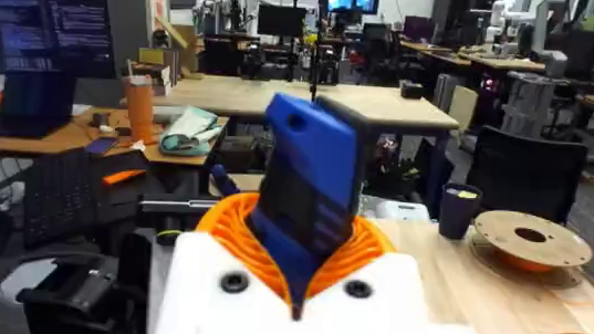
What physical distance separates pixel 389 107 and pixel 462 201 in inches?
67.63

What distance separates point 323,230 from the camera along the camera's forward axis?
0.554ft

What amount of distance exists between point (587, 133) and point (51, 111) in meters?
4.390

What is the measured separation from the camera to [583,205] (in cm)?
299.8

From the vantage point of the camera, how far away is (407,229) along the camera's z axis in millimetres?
889

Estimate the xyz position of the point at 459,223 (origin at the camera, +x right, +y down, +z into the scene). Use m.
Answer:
(0.338, 0.119, 0.853)

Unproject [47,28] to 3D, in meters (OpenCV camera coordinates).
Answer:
(-1.145, -0.637, 1.825)

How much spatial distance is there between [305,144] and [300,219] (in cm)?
3.2

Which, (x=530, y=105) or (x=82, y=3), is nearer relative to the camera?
(x=82, y=3)

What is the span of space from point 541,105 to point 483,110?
3.966 ft

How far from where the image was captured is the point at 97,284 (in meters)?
0.356

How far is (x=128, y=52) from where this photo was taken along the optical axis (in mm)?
3365

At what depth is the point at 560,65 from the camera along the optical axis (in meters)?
3.602

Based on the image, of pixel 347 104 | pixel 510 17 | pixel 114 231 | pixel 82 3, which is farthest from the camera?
pixel 510 17

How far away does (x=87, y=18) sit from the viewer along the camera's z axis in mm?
1795

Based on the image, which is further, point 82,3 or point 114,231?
point 82,3

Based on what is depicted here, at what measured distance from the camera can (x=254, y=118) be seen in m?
2.253

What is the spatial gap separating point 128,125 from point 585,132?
4.066 meters

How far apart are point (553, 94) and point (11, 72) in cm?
368.9

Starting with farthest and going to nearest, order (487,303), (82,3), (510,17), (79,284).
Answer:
(510,17) > (82,3) > (487,303) > (79,284)

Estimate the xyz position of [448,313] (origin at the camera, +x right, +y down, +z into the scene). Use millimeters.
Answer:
(242, 235, 653)

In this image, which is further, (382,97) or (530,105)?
(530,105)

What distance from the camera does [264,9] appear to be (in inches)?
199.05
